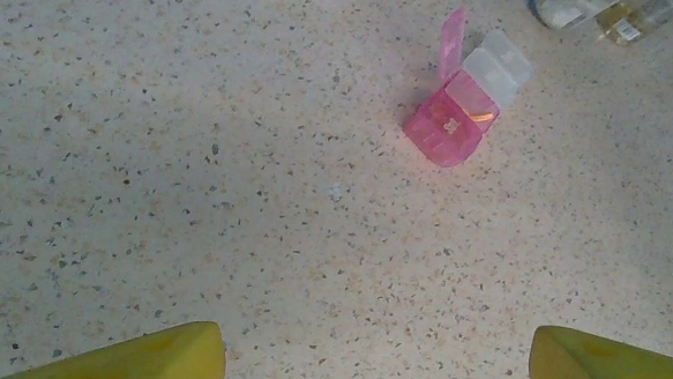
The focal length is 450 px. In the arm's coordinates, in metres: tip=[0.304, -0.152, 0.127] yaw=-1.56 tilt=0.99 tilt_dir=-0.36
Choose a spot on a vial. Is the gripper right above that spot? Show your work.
Vial: at (445, 127)
Where the gripper would land: (241, 366)
Error right in the picture ≈ 0.093 m
Error up in the picture ≈ 0.128 m
Picture right, in the arm's axes = (cos(yaw), sin(yaw)) = (cos(-1.56), sin(-1.56)) = (0.011, -1.000)
Picture up, in the arm's axes = (-sin(yaw), cos(yaw)) = (1.000, 0.011)
Move = error right × picture right + error up × picture up = 0.093 × (0.011, -1.000) + 0.128 × (1.000, 0.011) = (0.129, -0.092) m
Goal = tip + move = (0.304, -0.152) + (0.129, -0.092) = (0.433, -0.244) m
Distance to move = √(0.129² + (-0.092)²) = 0.158 m
Lined up (within 0.02 m)? 0.158 ≥ 0.02, so no
